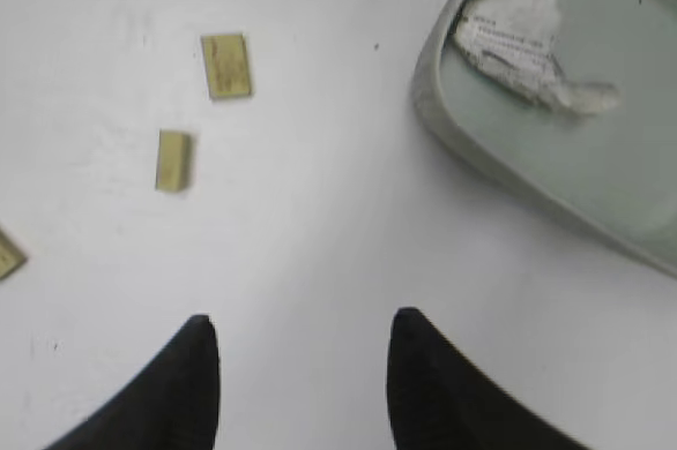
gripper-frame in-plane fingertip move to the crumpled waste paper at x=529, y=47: right: 11.6 cm; up: 3.9 cm
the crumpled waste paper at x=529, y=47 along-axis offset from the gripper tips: 19.8 cm
